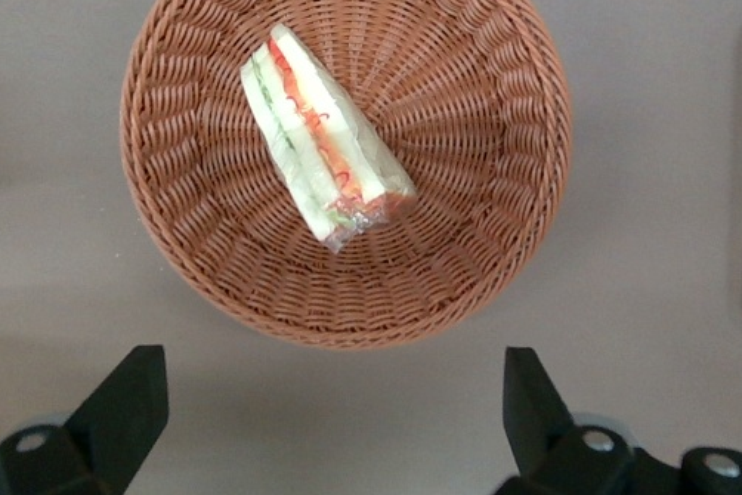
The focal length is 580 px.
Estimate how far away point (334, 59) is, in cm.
39.2
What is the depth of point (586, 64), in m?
0.41
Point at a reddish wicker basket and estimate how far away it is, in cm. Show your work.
Pixel: (186, 31)
Edge pixels: (120, 126), (569, 126)
Apparent span = 569 − 120 = 449 px
Physical span ≈ 28.7 cm
Distance from the camera = focal length × physical span / apparent span = 580 × 28.7 / 449 = 37.1 cm
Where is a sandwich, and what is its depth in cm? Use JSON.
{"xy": [324, 147], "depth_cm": 31.9}
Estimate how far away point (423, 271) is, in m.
0.43
